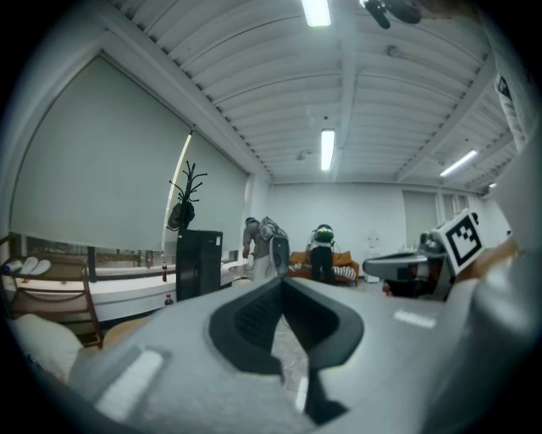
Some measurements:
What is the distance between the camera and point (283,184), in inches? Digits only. 146.2
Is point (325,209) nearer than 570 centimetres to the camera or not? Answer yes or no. yes
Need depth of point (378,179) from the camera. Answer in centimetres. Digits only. 274.3
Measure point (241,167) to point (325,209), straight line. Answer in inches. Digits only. 91.2
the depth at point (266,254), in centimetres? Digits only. 146.1
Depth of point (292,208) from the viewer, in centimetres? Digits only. 348.1
